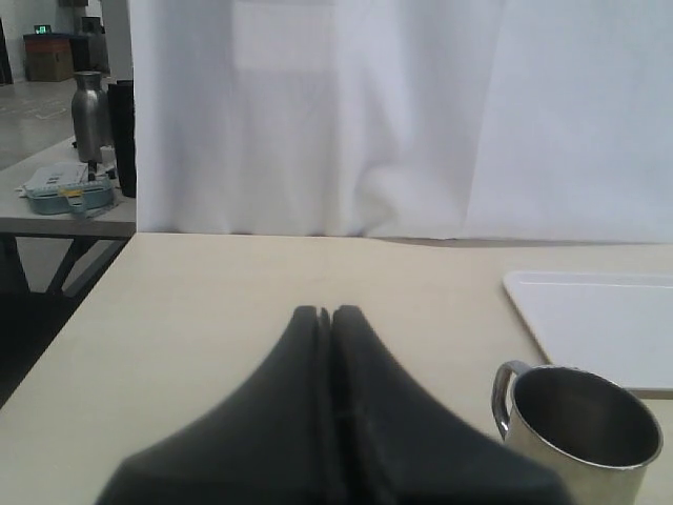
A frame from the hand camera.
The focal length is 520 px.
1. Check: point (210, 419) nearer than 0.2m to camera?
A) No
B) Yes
B) Yes
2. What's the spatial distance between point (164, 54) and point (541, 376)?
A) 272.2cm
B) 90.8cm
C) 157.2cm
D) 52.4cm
D) 52.4cm
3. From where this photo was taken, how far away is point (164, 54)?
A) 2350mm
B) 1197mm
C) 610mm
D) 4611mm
C) 610mm
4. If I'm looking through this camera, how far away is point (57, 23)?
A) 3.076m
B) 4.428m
B) 4.428m
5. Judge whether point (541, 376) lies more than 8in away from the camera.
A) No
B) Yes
B) Yes
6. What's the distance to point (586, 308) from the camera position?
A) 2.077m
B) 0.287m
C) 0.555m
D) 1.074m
C) 0.555m
